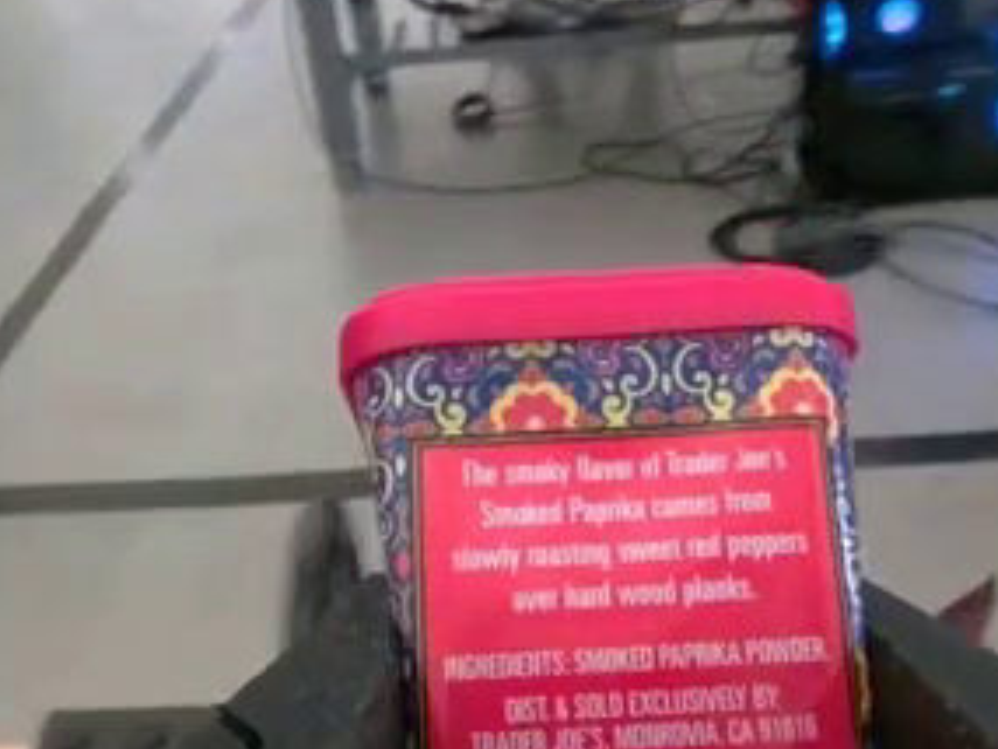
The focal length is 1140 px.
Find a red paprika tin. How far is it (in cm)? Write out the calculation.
Pixel: (621, 670)
Opposite edges: (405, 670), (863, 649)
Span in the image = sqrt((863 - 405)^2 + (670 - 649)^2) = 458 px
Real span: about 3.6 cm
Depth = focal length * real span / span in the image = 1140 * 3.6 / 458 = 9.0 cm
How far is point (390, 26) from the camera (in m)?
2.772
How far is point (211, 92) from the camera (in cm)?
316.0
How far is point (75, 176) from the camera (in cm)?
277.5
